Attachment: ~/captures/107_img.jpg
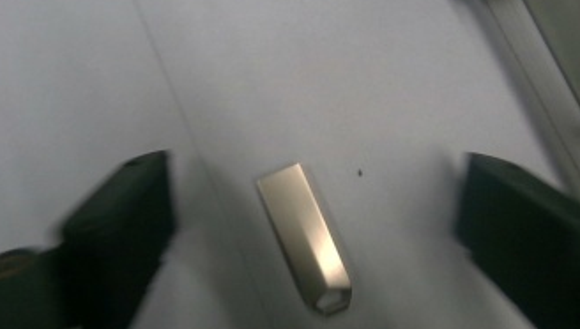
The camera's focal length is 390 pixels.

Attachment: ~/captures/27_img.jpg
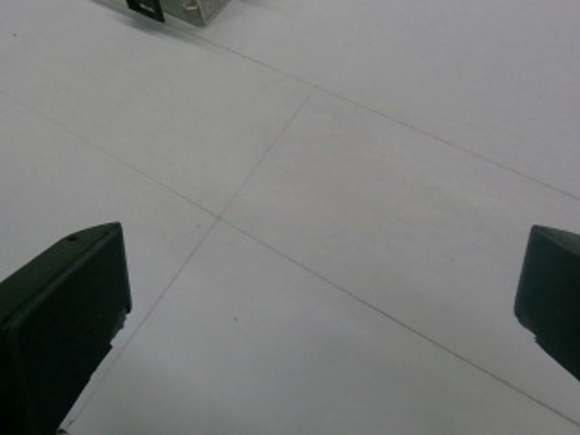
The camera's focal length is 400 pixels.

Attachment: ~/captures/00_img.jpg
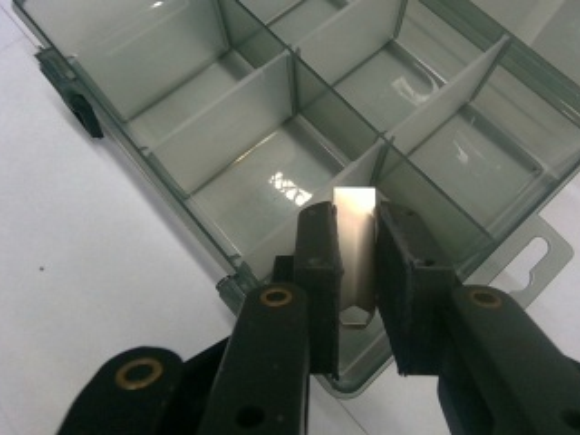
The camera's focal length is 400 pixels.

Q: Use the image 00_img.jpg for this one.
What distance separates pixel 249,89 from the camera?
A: 142mm
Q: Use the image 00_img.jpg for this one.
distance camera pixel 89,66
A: 151mm
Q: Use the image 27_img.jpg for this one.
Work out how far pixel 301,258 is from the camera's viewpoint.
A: 183mm
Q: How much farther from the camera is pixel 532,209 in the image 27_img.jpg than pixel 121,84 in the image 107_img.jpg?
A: 81mm
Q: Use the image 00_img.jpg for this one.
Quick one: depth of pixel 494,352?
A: 54mm
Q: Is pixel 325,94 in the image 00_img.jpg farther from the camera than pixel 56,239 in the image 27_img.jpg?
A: no
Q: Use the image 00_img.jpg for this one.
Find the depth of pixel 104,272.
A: 164mm
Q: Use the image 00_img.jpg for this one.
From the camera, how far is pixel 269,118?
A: 166mm
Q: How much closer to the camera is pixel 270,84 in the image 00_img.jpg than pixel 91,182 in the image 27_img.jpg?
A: 57mm
